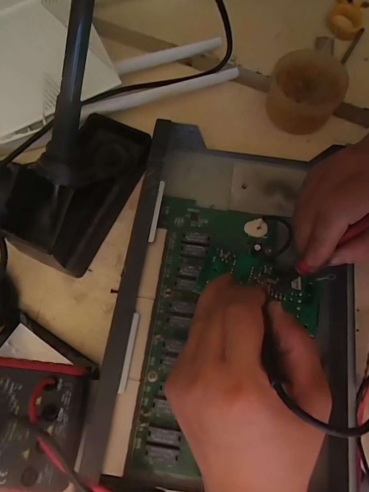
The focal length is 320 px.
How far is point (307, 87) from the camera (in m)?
0.299
